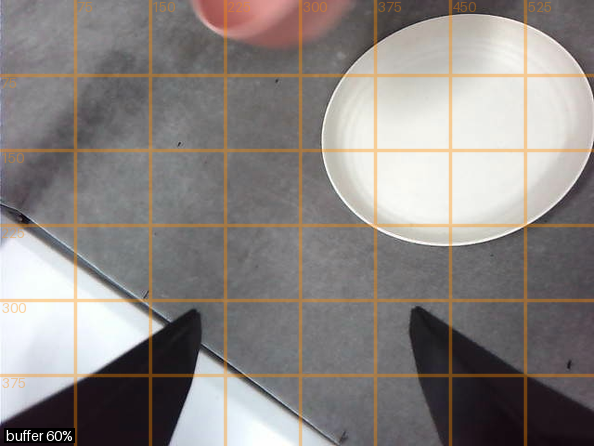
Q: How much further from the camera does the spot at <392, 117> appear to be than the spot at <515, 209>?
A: The spot at <392, 117> is 0.061 m farther back.
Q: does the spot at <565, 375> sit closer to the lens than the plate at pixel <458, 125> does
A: yes
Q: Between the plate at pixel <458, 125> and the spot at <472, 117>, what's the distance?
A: My estimate is 0.013 m.
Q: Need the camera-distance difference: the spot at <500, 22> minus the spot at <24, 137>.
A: Approximately -0.199 m.
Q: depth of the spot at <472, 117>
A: Roughly 0.351 m from the viewpoint.
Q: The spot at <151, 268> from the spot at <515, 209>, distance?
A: approx 0.331 m
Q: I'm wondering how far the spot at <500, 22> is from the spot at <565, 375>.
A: Somewhere around 0.278 m.
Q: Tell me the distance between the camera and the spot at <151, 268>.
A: 0.418 m from the camera.
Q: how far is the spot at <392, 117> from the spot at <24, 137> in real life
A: I'd say 0.479 m.
